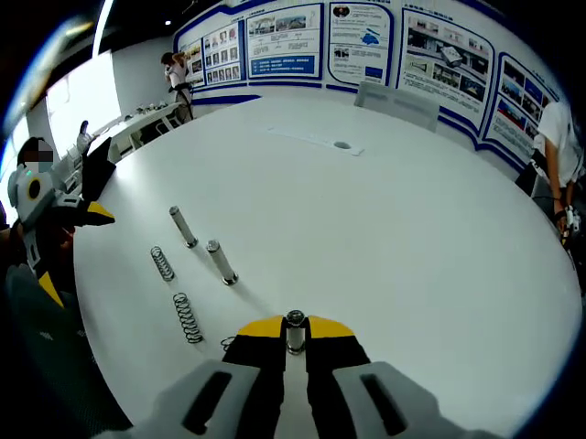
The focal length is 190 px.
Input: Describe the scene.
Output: A gripper with yellow-tipped fingers holds a small metal part over a white table, where metal pins and coil springs are laid out. Another yellow-tipped gripper is at the left edge, and people are visible around the room. Blue-and-white posters cover the wall behind.
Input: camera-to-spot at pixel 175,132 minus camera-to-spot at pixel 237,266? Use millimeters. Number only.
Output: 378
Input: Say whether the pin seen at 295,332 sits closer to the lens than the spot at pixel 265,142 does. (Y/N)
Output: Y
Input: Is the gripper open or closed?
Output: The gripper is closed around a small metal part.
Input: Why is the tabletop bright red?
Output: It isn't red; it's white.
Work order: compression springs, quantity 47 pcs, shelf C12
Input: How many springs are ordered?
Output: 47 pcs
